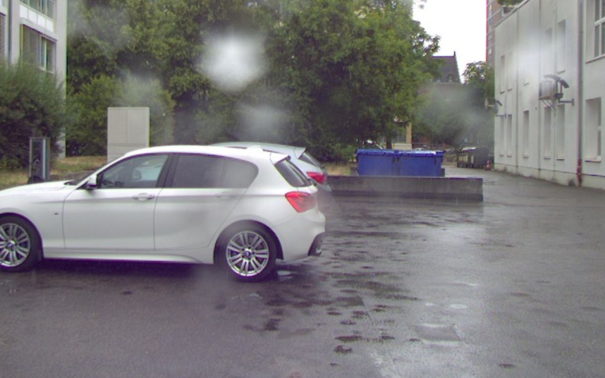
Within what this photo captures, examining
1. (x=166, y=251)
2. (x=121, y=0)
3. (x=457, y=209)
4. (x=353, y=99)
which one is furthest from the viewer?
(x=121, y=0)

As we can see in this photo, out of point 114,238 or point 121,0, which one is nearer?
point 114,238

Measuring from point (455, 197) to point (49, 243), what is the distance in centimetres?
1222

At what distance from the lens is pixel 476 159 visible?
48707mm

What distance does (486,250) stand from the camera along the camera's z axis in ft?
34.7

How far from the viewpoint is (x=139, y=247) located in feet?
25.1

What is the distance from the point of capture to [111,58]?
128 feet

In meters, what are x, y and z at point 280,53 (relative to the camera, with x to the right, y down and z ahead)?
(-0.89, -5.23, 27.78)

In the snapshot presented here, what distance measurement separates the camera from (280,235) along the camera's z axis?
7609mm

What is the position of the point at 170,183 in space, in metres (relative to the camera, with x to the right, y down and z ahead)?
(-1.46, -0.06, 7.67)

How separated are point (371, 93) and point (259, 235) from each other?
2039cm

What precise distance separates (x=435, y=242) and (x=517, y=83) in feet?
99.1

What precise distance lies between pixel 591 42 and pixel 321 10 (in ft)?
35.2

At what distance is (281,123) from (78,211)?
18917 mm

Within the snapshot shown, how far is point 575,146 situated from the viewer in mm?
29625

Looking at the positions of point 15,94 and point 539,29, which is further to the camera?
point 539,29

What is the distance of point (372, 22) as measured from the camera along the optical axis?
26.4 m

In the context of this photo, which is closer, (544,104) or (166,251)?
(166,251)

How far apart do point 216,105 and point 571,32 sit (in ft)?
49.2

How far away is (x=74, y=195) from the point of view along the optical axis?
7.64 meters

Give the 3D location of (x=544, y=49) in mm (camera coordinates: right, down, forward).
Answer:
(11324, -6417, 33998)

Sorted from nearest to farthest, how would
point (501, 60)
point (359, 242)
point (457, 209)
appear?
1. point (359, 242)
2. point (457, 209)
3. point (501, 60)

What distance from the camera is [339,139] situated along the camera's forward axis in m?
28.0
